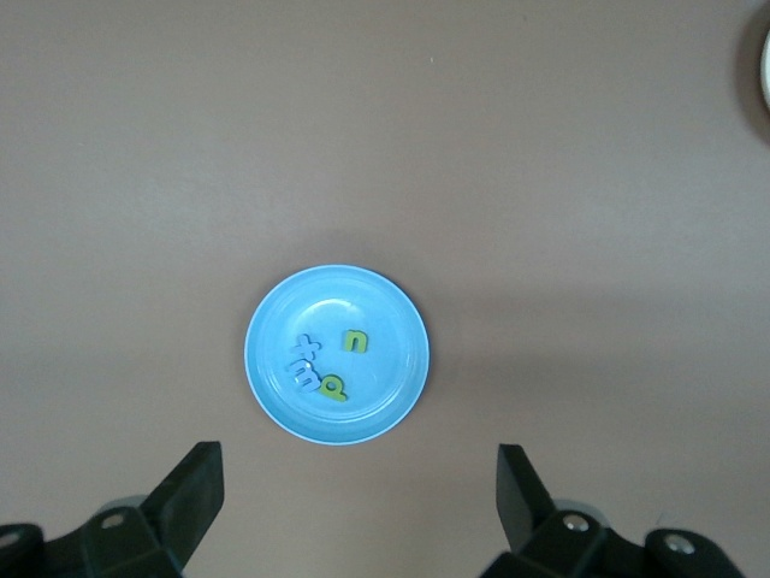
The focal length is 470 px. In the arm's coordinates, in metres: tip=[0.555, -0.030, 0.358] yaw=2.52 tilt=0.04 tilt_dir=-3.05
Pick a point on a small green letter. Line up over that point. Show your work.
Small green letter: at (356, 340)
Spot straight below the gripper: (369, 330)
Offset right in the image ≈ -0.015 m
Offset up in the image ≈ -0.010 m
Image right, in the arm's axes = (cos(yaw), sin(yaw)) = (cos(2.52), sin(2.52)) = (-0.813, 0.582)
Image up, in the arm's axes = (-sin(yaw), cos(yaw)) = (-0.582, -0.813)
Move = offset right · image right + offset up · image up = -0.015 · (-0.813, 0.582) + (-0.010) · (-0.582, -0.813) = (0.018, -0.001) m
Goal = tip + move = (0.555, -0.030) + (0.018, -0.001) = (0.573, -0.031) m
Distance to move = √(0.018² + (-0.001)²) = 0.018 m
Lined up before the move (within 0.02 m)? 0.018 < 0.02, so yes
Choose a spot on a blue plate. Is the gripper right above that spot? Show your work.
Blue plate: at (338, 354)
Spot straight below the gripper: (369, 330)
Offset right in the image ≈ -0.036 m
Offset up in the image ≈ -0.026 m
Image right, in the arm's axes = (cos(yaw), sin(yaw)) = (cos(2.52), sin(2.52)) = (-0.813, 0.582)
Image up, in the arm's axes = (-sin(yaw), cos(yaw)) = (-0.582, -0.813)
Move = offset right · image right + offset up · image up = -0.036 · (-0.813, 0.582) + (-0.026) · (-0.582, -0.813) = (0.044, 0.000) m
Goal = tip + move = (0.555, -0.030) + (0.044, 0.000) = (0.599, -0.030) m
Distance to move = √(0.044² + 0.000²) = 0.044 m
Lined up (within 0.02 m)? 0.044 ≥ 0.02, so no
